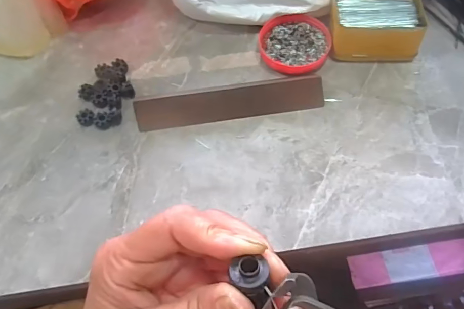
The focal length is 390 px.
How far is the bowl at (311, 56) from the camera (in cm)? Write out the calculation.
Endpoints: (258, 44), (331, 44)
True size ≈ 9.6 cm
Size in the image = 331 - 258 = 73 px
Distance = focal length · true size / size in the image = 390 · 9.6 / 73 = 51.3 cm
